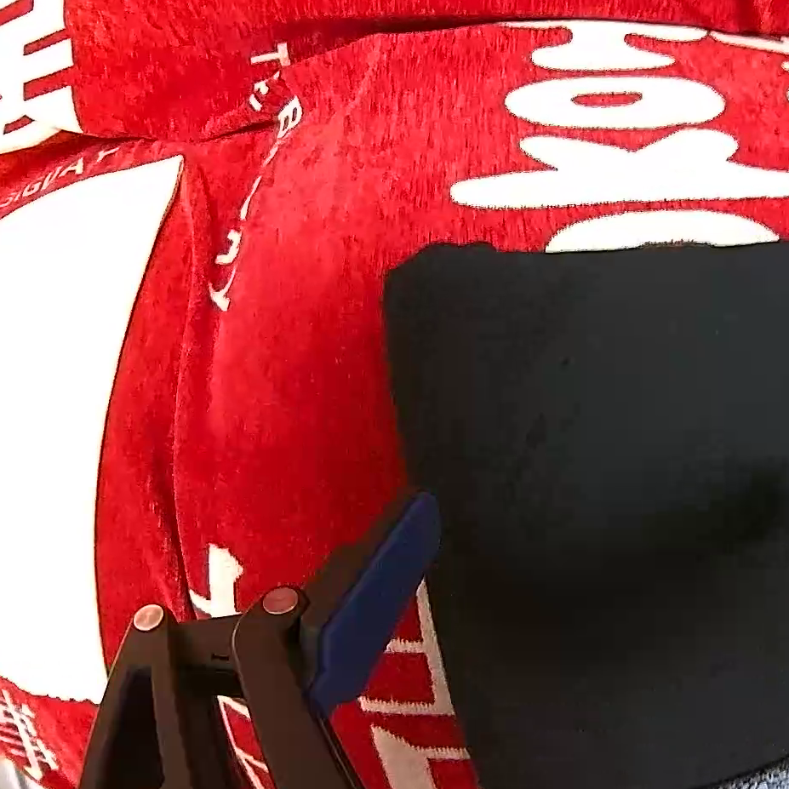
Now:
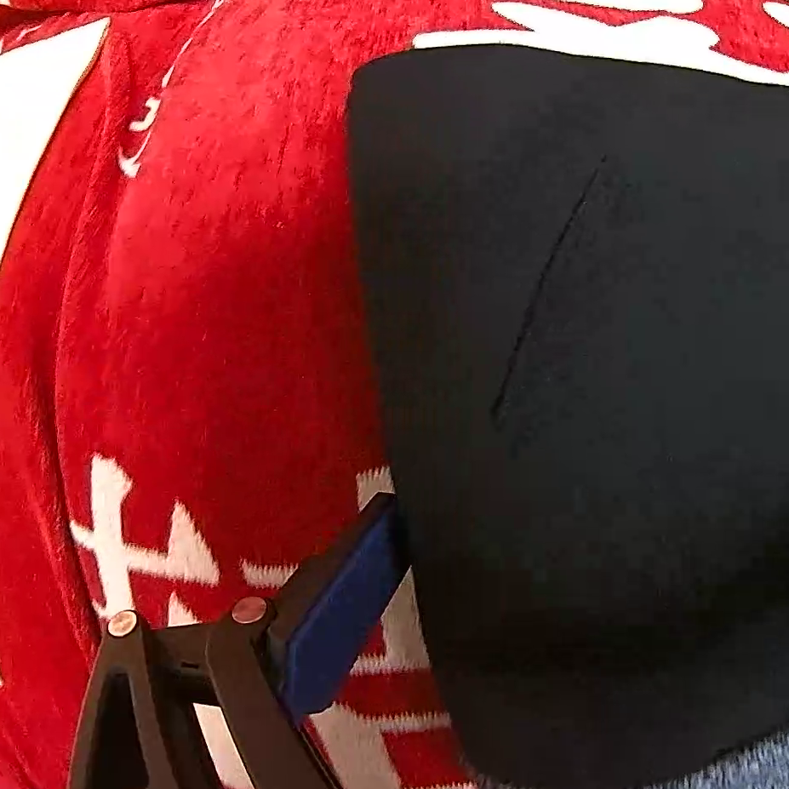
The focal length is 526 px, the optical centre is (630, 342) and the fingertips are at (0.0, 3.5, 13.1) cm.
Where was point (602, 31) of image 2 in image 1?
[622, 159]
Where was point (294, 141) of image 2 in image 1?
[356, 298]
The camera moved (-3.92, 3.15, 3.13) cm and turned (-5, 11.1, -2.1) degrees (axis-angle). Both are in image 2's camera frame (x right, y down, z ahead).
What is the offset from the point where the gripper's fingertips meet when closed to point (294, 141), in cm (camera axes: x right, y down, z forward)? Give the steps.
Match in image 1: (356, 298)
Lens distortion: too large to triangulate
Depth ≈ 15.8 cm
Right of the camera ≈ -12.6 cm
Down from the camera ≈ -7.6 cm
From the fingertips = (right, down, depth) - fingertips = (-12.6, -7.6, 15.8) - (0.0, 3.5, 13.1) = (-12.6, -11.1, 2.7) cm
Between the fingers? no
